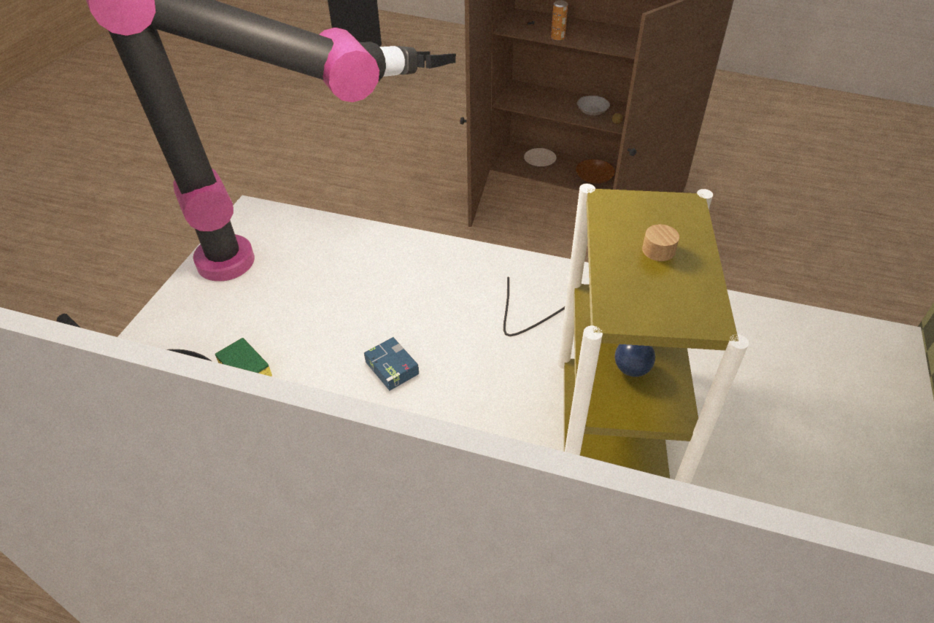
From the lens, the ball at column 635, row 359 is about 0.97 m away.
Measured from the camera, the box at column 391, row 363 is 1.27 m away.
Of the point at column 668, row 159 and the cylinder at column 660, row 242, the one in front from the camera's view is the cylinder at column 660, row 242.
